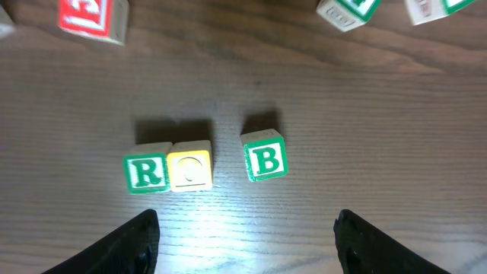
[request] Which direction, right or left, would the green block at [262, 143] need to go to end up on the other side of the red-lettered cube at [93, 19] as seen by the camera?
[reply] left
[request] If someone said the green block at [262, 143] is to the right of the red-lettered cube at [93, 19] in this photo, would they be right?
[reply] yes
